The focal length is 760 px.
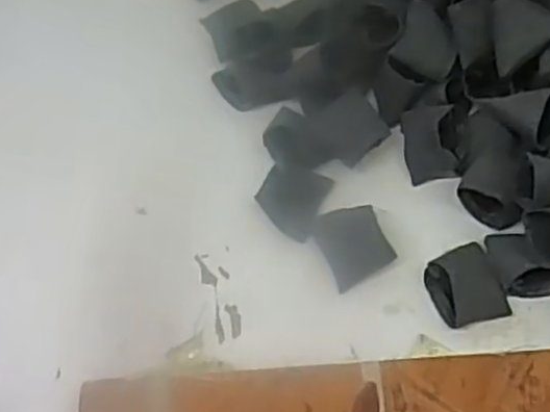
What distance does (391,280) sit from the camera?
1.308 feet

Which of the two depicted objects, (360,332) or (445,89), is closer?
(360,332)

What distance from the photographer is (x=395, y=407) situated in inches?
13.93

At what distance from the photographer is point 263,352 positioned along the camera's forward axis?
0.38 metres

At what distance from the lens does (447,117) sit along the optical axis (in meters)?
0.41

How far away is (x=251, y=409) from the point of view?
1.174 feet

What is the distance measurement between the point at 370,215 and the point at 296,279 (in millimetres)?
52

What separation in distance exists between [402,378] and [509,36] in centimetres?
19.2

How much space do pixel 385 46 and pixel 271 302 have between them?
158 mm

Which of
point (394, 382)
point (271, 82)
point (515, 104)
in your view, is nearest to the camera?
point (394, 382)

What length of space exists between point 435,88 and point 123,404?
23.8 centimetres

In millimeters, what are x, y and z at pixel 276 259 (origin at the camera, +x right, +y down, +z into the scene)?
(1, 29, 409)

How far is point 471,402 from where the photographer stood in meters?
0.35

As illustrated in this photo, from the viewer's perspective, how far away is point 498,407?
1.157 feet

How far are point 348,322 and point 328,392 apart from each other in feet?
0.15

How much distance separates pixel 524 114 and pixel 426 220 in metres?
0.07

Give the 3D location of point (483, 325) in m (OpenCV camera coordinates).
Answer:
(0.106, 0.060, 0.385)

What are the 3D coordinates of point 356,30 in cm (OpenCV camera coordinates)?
(4.6, -9.9, 42.9)

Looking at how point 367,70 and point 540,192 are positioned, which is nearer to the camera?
point 540,192

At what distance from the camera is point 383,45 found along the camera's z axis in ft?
1.41

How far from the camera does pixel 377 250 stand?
40.5cm

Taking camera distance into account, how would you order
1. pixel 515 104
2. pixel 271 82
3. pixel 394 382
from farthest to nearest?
pixel 271 82
pixel 515 104
pixel 394 382

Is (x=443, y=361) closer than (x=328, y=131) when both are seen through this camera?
Yes
